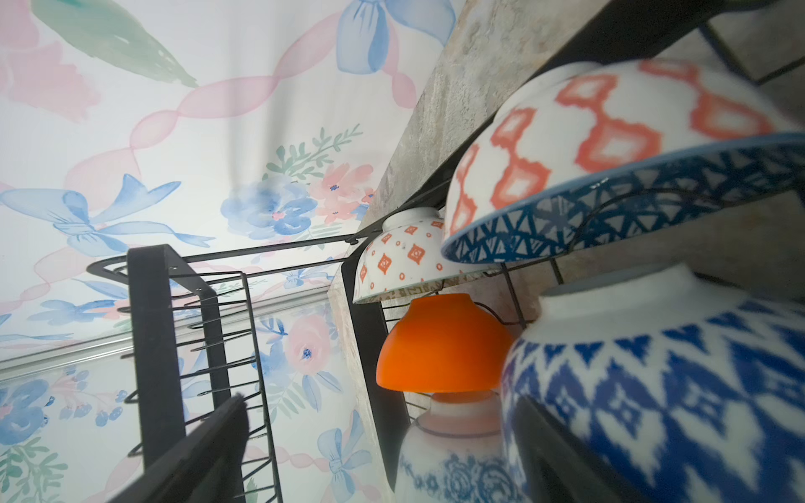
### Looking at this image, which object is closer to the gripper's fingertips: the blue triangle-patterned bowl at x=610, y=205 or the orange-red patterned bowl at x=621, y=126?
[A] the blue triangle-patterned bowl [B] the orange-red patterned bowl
[B]

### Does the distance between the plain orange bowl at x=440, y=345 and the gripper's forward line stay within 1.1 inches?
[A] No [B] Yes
[A]

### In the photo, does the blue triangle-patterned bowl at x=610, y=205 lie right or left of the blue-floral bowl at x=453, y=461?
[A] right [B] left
[A]

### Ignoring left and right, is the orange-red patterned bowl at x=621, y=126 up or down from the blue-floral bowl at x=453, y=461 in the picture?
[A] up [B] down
[A]

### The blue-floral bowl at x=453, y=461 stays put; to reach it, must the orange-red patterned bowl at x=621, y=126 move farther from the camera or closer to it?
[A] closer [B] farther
[B]

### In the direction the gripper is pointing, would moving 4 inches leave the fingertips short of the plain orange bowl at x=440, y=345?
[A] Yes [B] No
[B]

